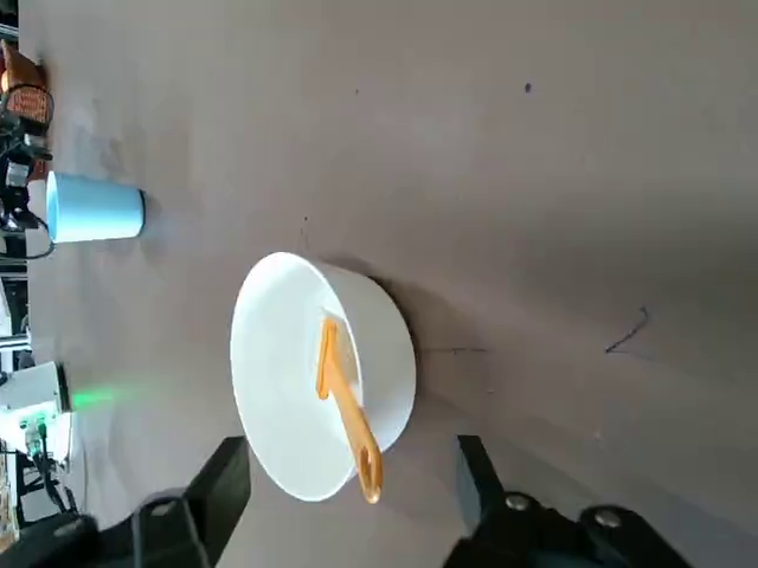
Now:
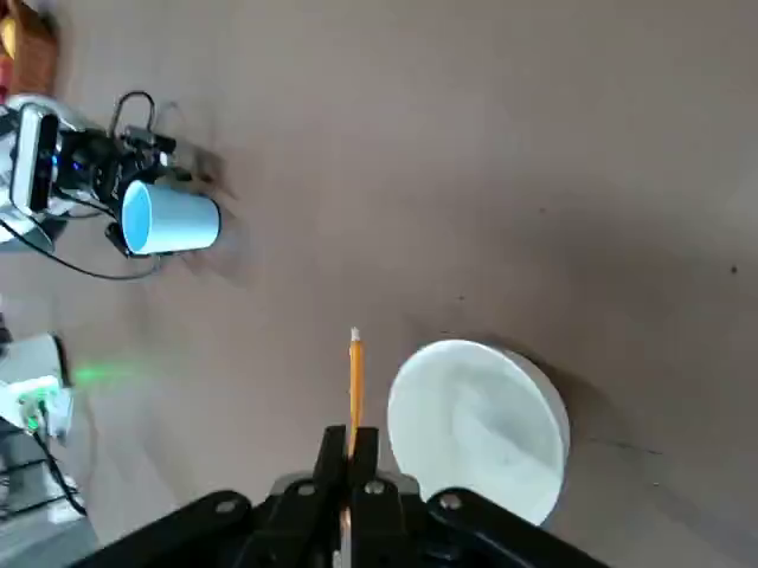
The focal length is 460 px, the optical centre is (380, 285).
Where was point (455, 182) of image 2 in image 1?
[291, 95]
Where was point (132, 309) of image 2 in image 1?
[99, 319]
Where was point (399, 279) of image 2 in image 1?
[262, 218]
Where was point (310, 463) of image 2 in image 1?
[219, 444]
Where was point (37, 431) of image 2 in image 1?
[37, 454]
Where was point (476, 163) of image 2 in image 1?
[304, 67]
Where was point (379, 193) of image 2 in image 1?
[240, 132]
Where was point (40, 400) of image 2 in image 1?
[40, 424]
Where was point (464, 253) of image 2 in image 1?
[304, 169]
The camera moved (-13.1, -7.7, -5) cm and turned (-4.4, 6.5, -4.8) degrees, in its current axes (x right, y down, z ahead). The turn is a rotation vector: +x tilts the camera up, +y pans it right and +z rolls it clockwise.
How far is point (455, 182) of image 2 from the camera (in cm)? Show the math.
In image 1: (291, 95)
Lens distortion: small
Corrected for the turn = (291, 95) rotated by (4.4, -6.5, 4.8) degrees = (250, 37)
Parallax in x = 250 - 455 = -205 px
Pixels from centre = 250 - 380 = -130 px
Depth = (focal length · move right - pixels from centre · move ahead) / parallax = (460 · (-13.1) - (-130) · (-5)) / (-205) = (-6026 - 650) / (-205) = -6676 / (-205) = 32.6 cm
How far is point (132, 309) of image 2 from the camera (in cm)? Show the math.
In image 1: (99, 319)
Lens distortion: small
Corrected for the turn = (99, 319) rotated by (4.4, -6.5, 4.8) degrees = (21, 257)
Parallax in x = 21 - 132 = -111 px
Pixels from centre = 21 - 380 = -359 px
Depth = (focal length · move right - pixels from centre · move ahead) / parallax = (460 · (-13.1) - (-359) · (-5)) / (-111) = (-6026 - 1795) / (-111) = -7821 / (-111) = 70.5 cm
